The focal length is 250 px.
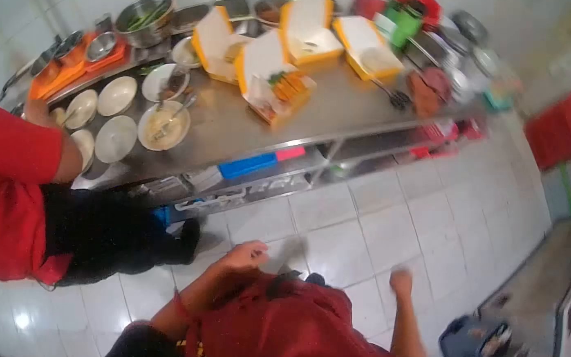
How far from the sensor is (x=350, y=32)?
0.817 m

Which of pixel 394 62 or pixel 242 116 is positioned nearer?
pixel 242 116

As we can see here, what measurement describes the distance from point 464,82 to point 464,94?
2.20 inches

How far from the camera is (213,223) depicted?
1.417 meters

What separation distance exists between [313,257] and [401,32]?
1.273 meters

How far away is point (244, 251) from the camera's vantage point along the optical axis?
0.577 metres

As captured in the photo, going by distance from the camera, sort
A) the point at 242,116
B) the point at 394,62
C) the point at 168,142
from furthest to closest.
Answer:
the point at 394,62 → the point at 242,116 → the point at 168,142

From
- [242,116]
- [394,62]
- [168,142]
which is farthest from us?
[394,62]

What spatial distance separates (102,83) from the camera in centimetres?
64.5

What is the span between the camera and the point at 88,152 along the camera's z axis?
22.19 inches

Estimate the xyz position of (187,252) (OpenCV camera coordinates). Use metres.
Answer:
(-0.558, 0.415, 1.306)

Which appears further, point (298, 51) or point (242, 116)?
point (298, 51)

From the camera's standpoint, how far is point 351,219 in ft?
5.009

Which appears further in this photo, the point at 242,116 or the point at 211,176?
the point at 211,176

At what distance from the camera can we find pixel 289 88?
733mm

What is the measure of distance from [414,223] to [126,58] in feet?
6.056

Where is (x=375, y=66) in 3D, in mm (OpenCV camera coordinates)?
(331, -416, 825)

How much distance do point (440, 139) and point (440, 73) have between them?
44.3cm

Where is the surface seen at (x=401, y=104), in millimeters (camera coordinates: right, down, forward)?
(424, -271, 826)

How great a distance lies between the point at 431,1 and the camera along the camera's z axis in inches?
31.48

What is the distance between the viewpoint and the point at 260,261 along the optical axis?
2.054 feet

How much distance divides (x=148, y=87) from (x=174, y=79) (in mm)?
90

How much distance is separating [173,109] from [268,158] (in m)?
0.429
